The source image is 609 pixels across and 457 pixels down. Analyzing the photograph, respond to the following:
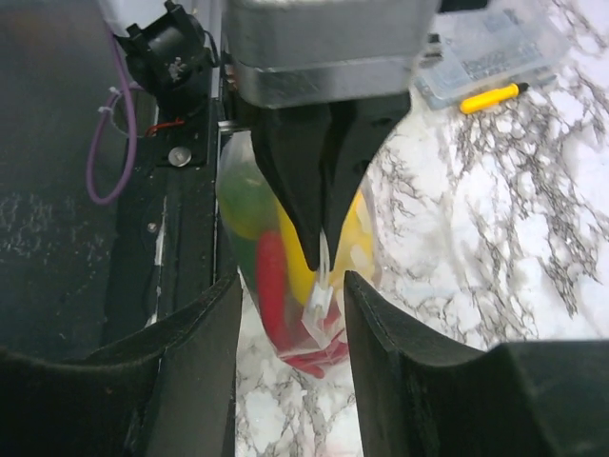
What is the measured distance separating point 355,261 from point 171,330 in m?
0.184

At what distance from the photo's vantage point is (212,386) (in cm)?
10.2

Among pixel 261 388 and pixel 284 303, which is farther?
pixel 261 388

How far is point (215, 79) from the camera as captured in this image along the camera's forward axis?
0.534 meters

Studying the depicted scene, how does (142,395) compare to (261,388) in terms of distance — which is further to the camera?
(261,388)

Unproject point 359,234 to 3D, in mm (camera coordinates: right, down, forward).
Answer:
(36, 3, 258)

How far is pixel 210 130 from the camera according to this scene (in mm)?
505

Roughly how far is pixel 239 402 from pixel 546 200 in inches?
17.24

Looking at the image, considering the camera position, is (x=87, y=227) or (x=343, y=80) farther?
(x=87, y=227)

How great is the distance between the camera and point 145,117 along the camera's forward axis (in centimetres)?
52.4

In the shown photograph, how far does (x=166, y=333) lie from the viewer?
8.6cm

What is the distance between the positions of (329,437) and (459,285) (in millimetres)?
219

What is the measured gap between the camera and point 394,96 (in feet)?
0.422

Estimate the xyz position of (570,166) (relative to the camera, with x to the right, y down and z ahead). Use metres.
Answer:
(0.342, -0.084, 0.480)

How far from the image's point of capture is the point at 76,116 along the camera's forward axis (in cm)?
52.4

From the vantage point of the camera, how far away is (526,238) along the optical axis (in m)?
0.447
